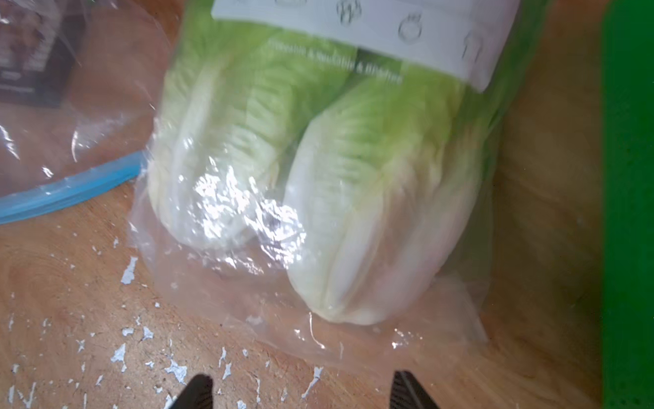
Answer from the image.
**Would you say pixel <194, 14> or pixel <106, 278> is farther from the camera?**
Pixel <106, 278>

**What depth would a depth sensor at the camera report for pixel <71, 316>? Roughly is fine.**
237 mm

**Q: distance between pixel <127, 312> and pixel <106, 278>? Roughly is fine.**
31 mm

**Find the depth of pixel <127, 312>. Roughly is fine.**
235 mm

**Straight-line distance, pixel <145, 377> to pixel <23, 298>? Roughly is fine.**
118 mm

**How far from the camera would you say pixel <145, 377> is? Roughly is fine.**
225 mm

